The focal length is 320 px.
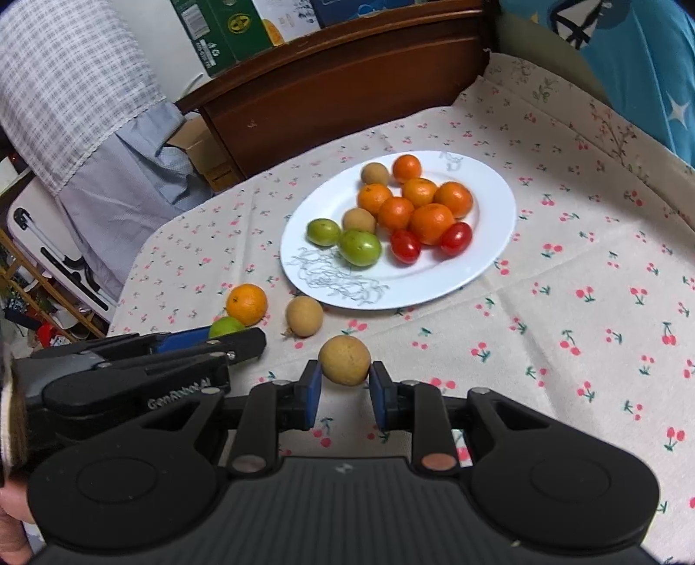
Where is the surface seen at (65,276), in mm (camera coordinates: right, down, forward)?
(-761, -43, 641)

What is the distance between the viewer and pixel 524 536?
0.03 meters

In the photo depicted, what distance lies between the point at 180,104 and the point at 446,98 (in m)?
0.40

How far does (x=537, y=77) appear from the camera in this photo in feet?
0.80

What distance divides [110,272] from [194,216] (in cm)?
42.3

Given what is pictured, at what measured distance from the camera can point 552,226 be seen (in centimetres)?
21.2

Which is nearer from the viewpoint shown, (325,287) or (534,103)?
(325,287)

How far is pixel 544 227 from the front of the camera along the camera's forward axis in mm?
215

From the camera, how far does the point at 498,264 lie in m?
0.21

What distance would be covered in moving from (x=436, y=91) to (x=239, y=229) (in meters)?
0.34

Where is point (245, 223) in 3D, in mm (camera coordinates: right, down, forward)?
(-117, -82, 369)

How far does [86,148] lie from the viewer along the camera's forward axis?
46.0cm

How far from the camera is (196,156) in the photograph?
23.47 inches

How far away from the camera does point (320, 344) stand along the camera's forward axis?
220mm

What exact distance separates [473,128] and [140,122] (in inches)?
25.43

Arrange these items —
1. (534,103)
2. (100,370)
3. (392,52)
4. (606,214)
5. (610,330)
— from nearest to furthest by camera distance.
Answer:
(100,370) → (610,330) → (606,214) → (534,103) → (392,52)

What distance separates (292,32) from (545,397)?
0.56 meters

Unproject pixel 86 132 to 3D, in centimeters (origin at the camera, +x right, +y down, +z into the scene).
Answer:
(-52.6, -32.7, 44.2)

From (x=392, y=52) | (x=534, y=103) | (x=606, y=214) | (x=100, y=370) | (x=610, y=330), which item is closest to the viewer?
(x=100, y=370)

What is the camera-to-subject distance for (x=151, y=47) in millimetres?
571

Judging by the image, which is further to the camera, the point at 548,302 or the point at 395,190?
the point at 395,190

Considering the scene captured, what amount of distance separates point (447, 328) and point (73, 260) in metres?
0.94

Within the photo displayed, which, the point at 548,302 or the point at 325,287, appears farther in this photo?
the point at 325,287
